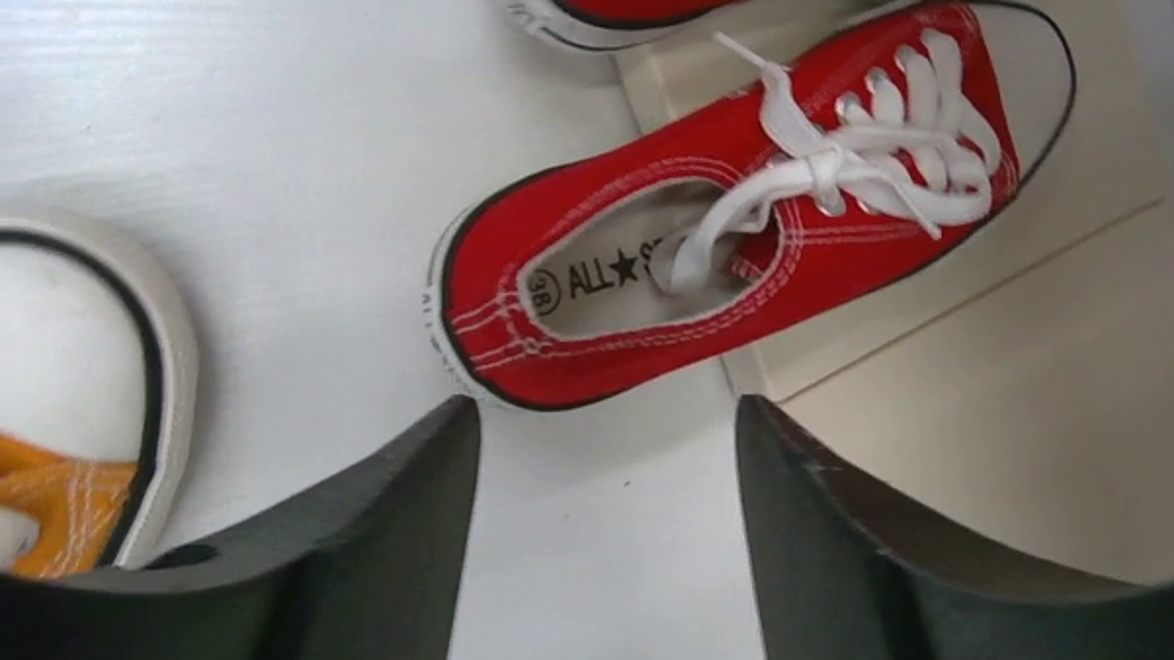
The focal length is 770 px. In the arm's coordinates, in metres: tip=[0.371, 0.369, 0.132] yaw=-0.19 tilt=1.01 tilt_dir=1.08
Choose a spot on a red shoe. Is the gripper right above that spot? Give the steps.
Red shoe: at (631, 264)
Where the gripper would land: (554, 411)
Offset right in the image ≈ 0.036 m
Offset up in the image ≈ 0.040 m
Image right, in the arm's axes = (cos(yaw), sin(yaw)) = (cos(-0.19), sin(-0.19)) = (0.982, -0.189)
Image up, in the arm's axes = (-sin(yaw), cos(yaw)) = (0.189, 0.982)
Move = offset right × image right + offset up × image up = 0.036 × (0.982, -0.189) + 0.040 × (0.189, 0.982) = (0.043, 0.032) m
Goal = tip + move = (0.371, 0.369) + (0.043, 0.032) = (0.414, 0.401) m
Distance to move = √(0.043² + 0.032²) = 0.054 m
Lined up (within 0.02 m)? 0.054 ≥ 0.02, so no
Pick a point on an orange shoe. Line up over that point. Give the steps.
Orange shoe: at (98, 342)
Where the gripper would land: (554, 411)
Offset right in the image ≈ -0.096 m
Offset up in the image ≈ 0.015 m
Image right, in the arm's axes = (cos(yaw), sin(yaw)) = (cos(-0.19), sin(-0.19)) = (0.982, -0.189)
Image up, in the arm's axes = (-sin(yaw), cos(yaw)) = (0.189, 0.982)
Move = offset right × image right + offset up × image up = -0.096 × (0.982, -0.189) + 0.015 × (0.189, 0.982) = (-0.091, 0.033) m
Goal = tip + move = (0.371, 0.369) + (-0.091, 0.033) = (0.280, 0.402) m
Distance to move = √((-0.091)² + 0.033²) = 0.097 m
Lined up to begin with (within 0.02 m)? 0.097 ≥ 0.02, so no
